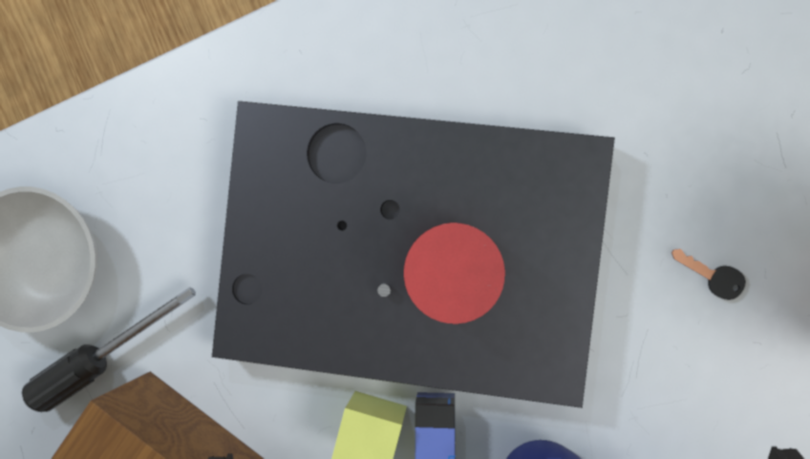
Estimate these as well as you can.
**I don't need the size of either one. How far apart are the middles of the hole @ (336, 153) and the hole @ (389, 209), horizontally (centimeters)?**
4.4

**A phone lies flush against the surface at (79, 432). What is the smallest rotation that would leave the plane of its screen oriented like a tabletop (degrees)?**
0

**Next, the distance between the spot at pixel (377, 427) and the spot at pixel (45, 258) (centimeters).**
23.6

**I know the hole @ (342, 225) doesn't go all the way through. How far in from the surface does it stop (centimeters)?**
1.1

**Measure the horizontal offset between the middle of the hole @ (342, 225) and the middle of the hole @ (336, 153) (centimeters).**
4.1

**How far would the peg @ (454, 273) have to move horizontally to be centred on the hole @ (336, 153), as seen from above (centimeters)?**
9.3

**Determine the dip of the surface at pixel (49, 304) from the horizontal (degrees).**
41

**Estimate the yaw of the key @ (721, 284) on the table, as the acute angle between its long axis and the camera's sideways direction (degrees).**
31

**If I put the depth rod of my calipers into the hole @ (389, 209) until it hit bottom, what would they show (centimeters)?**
0.8

